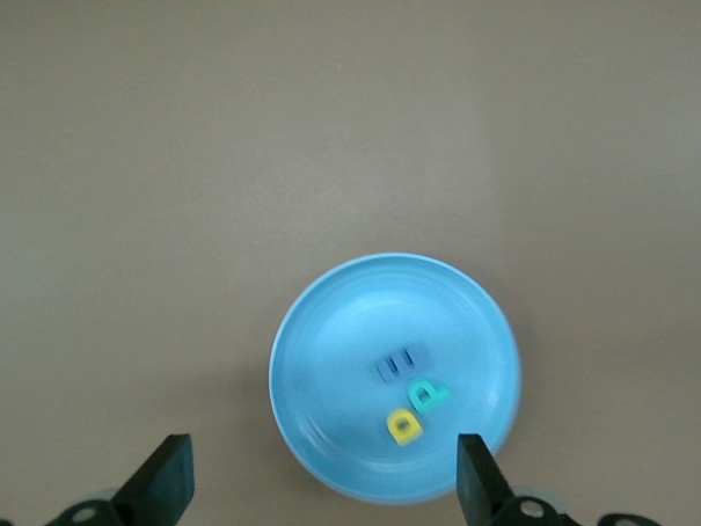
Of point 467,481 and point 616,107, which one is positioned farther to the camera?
point 616,107

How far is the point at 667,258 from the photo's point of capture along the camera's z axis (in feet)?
1.265

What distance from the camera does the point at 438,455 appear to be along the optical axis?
0.363 meters

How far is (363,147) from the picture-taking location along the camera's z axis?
38.1 centimetres

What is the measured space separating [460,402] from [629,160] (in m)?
0.256

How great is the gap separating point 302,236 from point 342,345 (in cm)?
9.6

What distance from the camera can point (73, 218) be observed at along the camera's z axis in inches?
14.68

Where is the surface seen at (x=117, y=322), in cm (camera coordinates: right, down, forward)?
(-19.3, 5.0, 37.2)

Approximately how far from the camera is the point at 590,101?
388mm

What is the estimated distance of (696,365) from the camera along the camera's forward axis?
1.259 feet

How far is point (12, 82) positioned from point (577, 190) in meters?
0.484

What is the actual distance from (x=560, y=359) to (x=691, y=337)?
119 mm

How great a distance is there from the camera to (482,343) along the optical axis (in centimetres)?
36.4

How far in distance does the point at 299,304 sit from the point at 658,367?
1.035 feet

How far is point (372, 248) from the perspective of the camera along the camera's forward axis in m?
0.380

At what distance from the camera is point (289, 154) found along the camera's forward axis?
1.245 ft

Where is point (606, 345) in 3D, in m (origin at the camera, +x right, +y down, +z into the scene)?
(0.222, 0.072, 0.382)

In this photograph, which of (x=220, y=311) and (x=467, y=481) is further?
(x=220, y=311)

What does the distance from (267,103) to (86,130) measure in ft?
0.498

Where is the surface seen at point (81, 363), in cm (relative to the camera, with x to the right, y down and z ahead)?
(-22.3, 8.3, 37.0)
